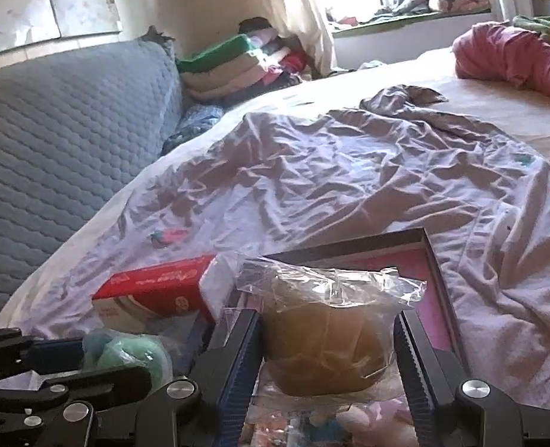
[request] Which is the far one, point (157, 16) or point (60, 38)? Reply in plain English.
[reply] Point (157, 16).
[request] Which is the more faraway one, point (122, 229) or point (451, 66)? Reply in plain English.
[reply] point (451, 66)
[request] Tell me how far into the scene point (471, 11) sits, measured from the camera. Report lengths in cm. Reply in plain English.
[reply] Maybe 235cm.
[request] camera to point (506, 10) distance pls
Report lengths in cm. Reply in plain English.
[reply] 214cm.
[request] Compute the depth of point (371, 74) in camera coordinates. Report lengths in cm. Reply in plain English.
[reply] 155cm from the camera.
